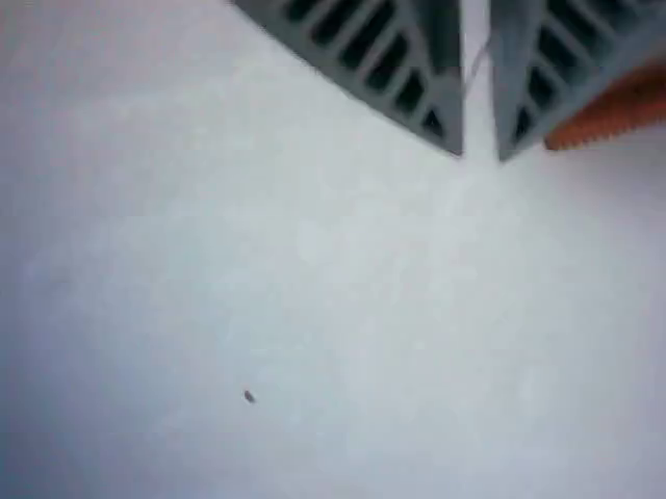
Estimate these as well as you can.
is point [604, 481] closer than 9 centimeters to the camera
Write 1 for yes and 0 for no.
0
